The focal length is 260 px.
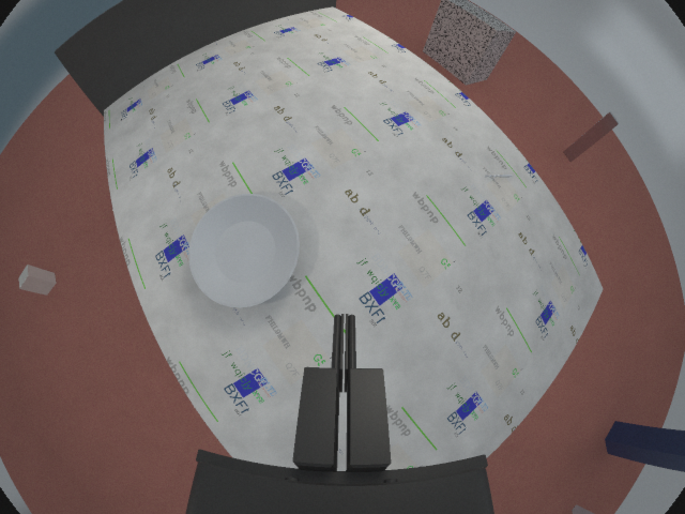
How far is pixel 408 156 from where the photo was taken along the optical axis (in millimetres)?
393

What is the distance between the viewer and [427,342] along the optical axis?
0.322 metres

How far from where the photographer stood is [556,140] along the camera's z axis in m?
1.447

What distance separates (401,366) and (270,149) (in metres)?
0.378

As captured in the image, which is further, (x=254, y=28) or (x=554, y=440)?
(x=554, y=440)

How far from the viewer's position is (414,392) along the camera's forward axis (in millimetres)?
303

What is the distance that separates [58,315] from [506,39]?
3431 mm

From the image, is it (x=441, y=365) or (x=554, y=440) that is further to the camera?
(x=554, y=440)

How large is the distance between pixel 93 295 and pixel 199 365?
1.287 meters

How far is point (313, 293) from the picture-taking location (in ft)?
1.073

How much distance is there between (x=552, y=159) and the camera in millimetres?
1375

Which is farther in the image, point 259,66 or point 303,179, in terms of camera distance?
point 259,66

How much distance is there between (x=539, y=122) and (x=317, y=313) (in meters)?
2.352

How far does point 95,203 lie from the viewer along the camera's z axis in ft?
3.342

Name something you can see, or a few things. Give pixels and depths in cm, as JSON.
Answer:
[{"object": "plate", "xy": [244, 250], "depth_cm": 33.0}]

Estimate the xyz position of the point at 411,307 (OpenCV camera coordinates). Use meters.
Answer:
(0.093, 0.068, 0.332)

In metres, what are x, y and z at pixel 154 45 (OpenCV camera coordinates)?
(-0.467, -0.525, 0.356)

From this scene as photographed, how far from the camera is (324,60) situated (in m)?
0.450
